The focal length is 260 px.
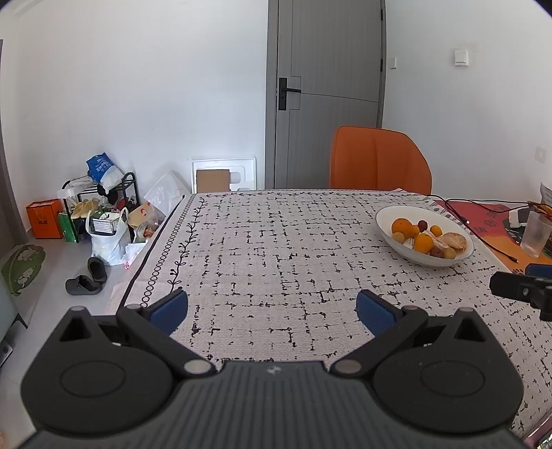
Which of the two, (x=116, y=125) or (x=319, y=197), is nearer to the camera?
(x=319, y=197)

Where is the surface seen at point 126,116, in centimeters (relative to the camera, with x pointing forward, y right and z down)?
(153.4, -108.8, -84.3)

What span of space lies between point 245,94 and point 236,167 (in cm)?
53.1

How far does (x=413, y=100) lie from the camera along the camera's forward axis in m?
1.310

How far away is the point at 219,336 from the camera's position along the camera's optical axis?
0.263m

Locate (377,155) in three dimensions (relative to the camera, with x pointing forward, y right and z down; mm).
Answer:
(948, 419, -303)

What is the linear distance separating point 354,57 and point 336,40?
0.595ft

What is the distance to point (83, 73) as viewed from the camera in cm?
127.7

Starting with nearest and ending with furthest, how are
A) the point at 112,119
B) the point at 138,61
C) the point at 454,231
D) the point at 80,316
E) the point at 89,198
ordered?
1. the point at 80,316
2. the point at 454,231
3. the point at 138,61
4. the point at 112,119
5. the point at 89,198

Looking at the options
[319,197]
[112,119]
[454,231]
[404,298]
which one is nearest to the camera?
[404,298]

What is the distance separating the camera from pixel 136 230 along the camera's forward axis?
5.361 ft

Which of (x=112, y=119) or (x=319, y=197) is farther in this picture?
(x=112, y=119)

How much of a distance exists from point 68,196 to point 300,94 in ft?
6.304

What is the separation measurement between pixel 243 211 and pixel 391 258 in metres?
0.316

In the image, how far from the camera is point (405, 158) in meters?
0.937

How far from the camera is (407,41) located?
1179 mm

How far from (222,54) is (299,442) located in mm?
1896

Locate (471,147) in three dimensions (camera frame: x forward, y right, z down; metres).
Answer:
(0.909, 0.946, -0.394)

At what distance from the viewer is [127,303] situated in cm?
29.3

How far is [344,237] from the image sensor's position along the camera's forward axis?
0.457 meters

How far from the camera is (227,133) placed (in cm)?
171.2

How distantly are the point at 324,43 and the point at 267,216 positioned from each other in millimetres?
1621
